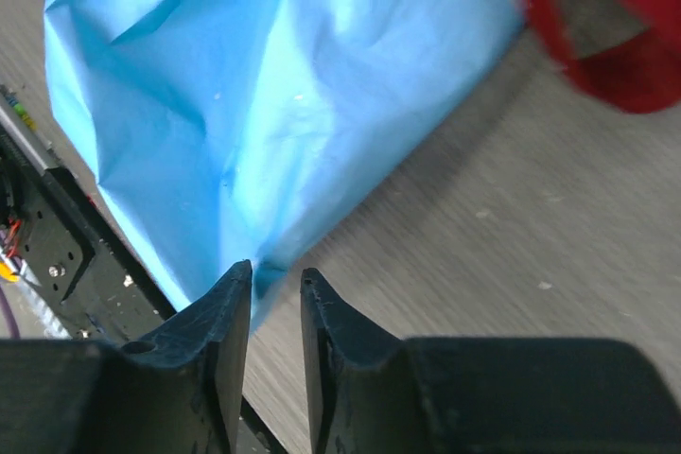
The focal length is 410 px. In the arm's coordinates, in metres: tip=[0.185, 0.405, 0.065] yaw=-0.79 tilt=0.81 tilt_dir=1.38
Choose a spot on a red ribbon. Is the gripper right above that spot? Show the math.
Red ribbon: pixel (629, 75)
Spot straight below the gripper: (274, 274)
Offset right in the picture ≈ 0.097 m
Offset up in the picture ≈ 0.068 m
Picture right, in the arm's axes = (cos(yaw), sin(yaw)) = (cos(-0.79), sin(-0.79)) = (0.704, -0.710)
Picture up, in the arm's axes = (-sin(yaw), cos(yaw)) = (0.710, 0.704)
Move = offset right · picture right + offset up · picture up = 0.097 · (0.704, -0.710) + 0.068 · (0.710, 0.704) = (0.117, -0.021) m
Target = tip + move = (0.185, 0.405) + (0.117, -0.021) = (0.302, 0.384) m
Distance to move = √(0.117² + (-0.021)²) = 0.119 m
Lined up (within 0.02 m)? 0.119 ≥ 0.02, so no
